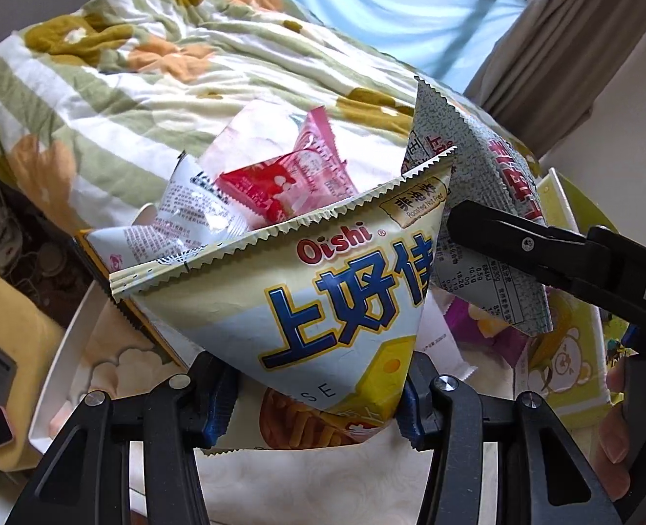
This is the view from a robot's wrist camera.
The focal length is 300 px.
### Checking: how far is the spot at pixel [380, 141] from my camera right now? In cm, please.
67.8 centimetres

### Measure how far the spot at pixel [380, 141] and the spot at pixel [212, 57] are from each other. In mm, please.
546 millimetres

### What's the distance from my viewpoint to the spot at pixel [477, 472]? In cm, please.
4.6 centimetres

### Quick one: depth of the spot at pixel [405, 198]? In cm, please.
9.5 centimetres

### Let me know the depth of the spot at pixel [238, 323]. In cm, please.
7.2 centimetres

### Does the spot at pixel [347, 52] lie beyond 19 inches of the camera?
Yes

